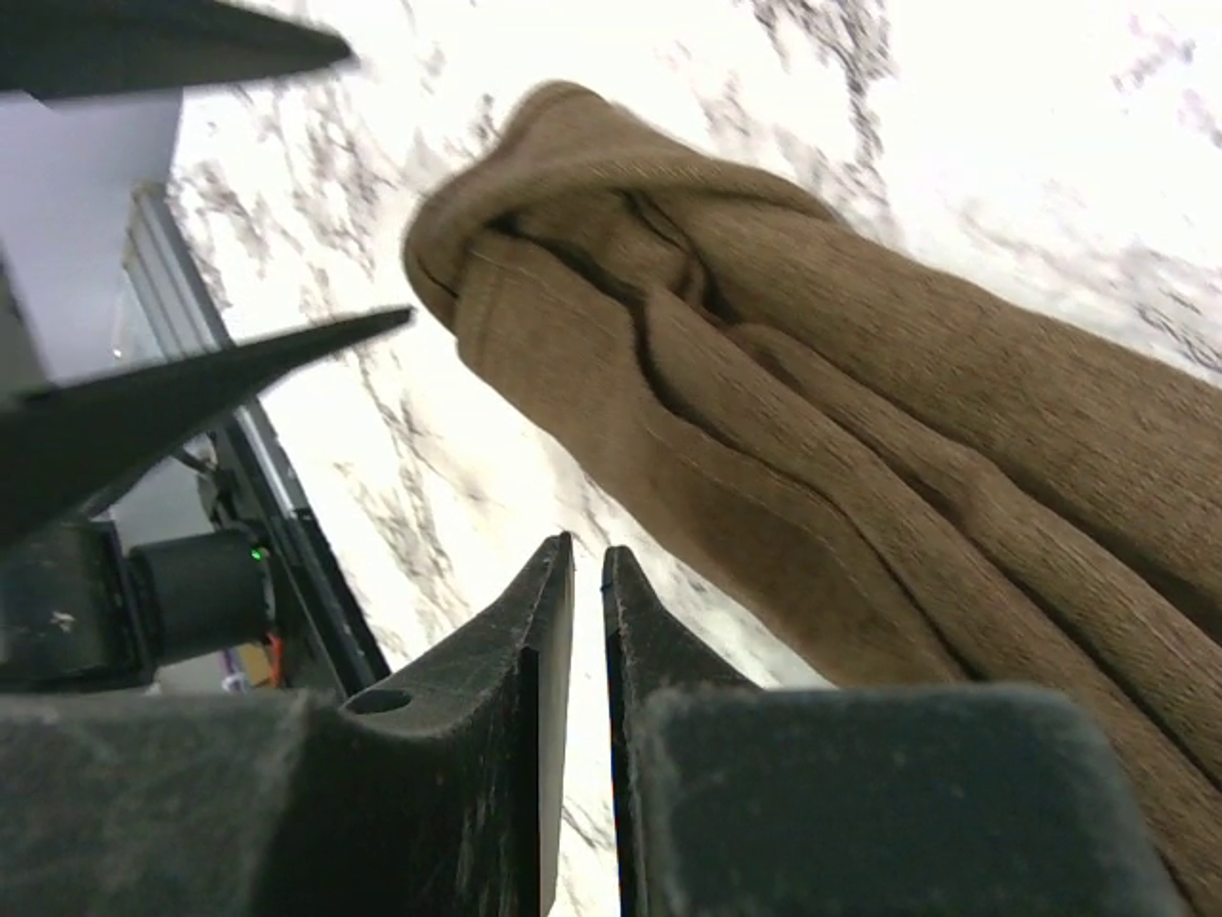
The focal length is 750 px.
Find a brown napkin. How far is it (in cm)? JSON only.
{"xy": [944, 486], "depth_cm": 13.6}
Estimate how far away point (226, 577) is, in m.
0.374
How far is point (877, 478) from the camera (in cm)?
13.6
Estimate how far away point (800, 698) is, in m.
0.033
